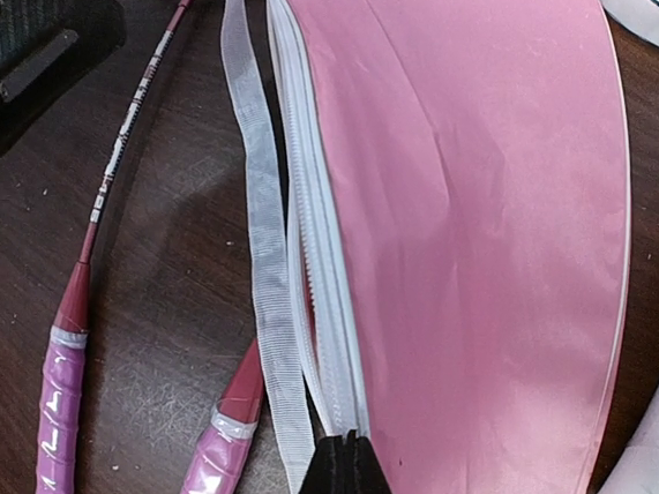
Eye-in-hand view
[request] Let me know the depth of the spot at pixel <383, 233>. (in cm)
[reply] 16.1 centimeters
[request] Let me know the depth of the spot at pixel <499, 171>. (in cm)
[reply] 17.6 centimeters
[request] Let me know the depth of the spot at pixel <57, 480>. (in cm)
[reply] 17.6 centimeters
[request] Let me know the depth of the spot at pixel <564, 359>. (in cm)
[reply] 16.0 centimeters
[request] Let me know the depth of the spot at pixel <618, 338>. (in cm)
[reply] 16.1 centimeters
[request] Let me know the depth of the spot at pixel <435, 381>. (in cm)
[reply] 16.1 centimeters
